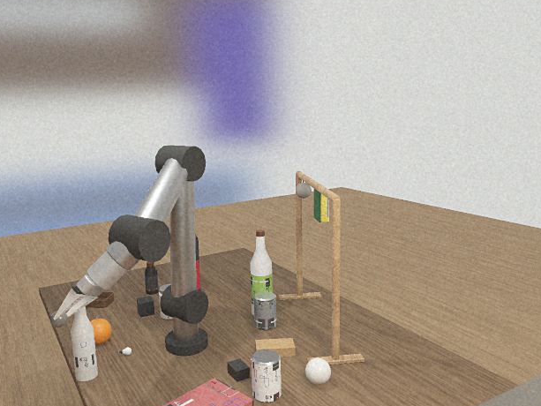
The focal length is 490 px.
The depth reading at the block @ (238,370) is 1.32 metres.
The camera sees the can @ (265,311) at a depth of 1.60 metres.
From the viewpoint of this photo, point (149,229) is 1.11 metres away.
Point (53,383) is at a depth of 2.46 metres.
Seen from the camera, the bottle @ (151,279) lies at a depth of 1.91 metres.
